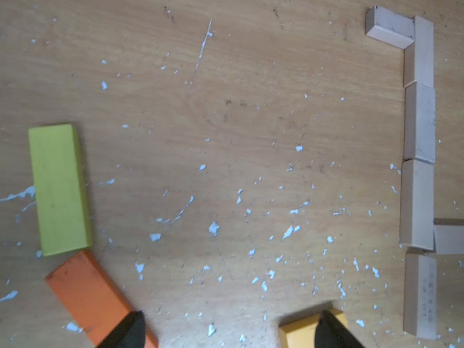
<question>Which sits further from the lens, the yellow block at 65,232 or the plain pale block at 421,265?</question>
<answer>the plain pale block</answer>
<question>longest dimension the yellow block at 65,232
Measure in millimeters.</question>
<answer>88 millimeters</answer>
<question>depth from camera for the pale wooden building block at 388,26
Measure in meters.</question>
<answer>0.274 meters</answer>
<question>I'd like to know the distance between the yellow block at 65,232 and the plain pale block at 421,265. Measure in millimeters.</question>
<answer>327 millimeters</answer>
